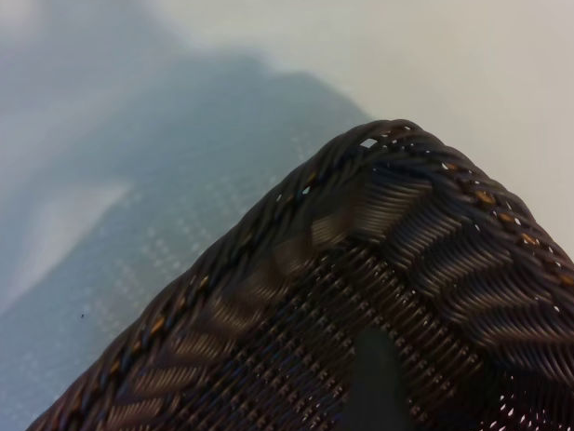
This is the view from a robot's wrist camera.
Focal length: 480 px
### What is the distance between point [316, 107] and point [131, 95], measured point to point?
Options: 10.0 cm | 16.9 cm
10.0 cm

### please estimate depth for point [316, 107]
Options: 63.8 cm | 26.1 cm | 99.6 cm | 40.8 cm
26.1 cm

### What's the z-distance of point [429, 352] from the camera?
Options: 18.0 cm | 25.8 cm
25.8 cm

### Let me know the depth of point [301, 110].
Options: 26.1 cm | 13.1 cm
26.1 cm

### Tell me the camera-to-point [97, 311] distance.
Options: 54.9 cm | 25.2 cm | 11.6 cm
25.2 cm

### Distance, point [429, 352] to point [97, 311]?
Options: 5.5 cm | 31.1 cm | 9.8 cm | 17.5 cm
17.5 cm

